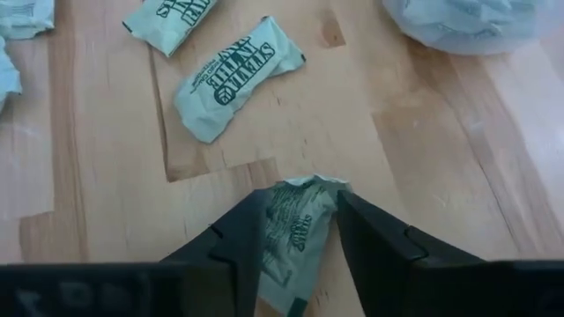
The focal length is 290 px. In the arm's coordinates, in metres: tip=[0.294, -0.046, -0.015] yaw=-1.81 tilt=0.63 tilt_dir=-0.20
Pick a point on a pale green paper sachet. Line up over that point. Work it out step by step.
Pale green paper sachet: pixel (26, 14)
Where the gripper would land: (308, 205)
Gap right in the picture ≈ -0.123 m
Gap up in the picture ≈ 0.082 m
Picture right, in the arm's axes = (cos(yaw), sin(yaw)) = (cos(-1.81), sin(-1.81)) = (-0.237, -0.972)
Picture up, in the arm's axes = (-sin(yaw), cos(yaw)) = (0.972, -0.237)
Move = gap right × picture right + gap up × picture up = -0.123 × (-0.237, -0.972) + 0.082 × (0.972, -0.237) = (0.109, 0.100) m
Goal = tip + move = (0.294, -0.046) + (0.109, 0.100) = (0.403, 0.054) m
Distance to move = √(0.109² + 0.100²) = 0.148 m
Already lined up (within 0.02 m)? 0.148 ≥ 0.02, so no
